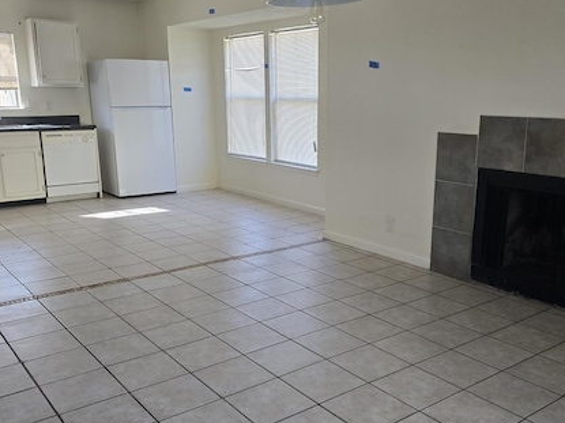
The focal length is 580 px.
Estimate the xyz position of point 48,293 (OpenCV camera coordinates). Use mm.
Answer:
(-1597, 562, 3980)

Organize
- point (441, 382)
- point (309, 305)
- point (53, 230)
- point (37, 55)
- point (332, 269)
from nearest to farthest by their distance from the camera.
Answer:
point (441, 382) → point (309, 305) → point (332, 269) → point (53, 230) → point (37, 55)

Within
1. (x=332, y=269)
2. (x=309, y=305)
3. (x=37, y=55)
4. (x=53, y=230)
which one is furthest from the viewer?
(x=37, y=55)

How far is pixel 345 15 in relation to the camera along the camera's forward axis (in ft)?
15.7

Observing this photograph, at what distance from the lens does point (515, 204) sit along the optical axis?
3.83 metres

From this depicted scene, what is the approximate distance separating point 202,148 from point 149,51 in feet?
4.96

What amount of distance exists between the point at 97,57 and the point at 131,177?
173cm

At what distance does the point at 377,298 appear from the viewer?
3790 millimetres

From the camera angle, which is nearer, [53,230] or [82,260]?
[82,260]

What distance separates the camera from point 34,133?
6.88 meters

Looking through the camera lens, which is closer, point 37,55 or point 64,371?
point 64,371

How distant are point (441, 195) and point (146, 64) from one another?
452 cm

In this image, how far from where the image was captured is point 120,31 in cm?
798

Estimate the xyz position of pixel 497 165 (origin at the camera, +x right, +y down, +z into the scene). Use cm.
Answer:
(144, -31, 383)

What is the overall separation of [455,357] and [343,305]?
91 centimetres

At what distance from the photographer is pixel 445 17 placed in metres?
4.01

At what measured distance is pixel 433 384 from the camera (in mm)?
2647

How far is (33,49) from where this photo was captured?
717 cm

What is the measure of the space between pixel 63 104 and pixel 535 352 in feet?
21.7

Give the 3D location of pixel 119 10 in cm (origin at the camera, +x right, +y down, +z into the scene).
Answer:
(-216, -267, 792)

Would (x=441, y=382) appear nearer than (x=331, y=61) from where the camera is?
Yes

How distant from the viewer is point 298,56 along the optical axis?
6320 mm

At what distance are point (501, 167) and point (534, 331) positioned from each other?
3.71ft
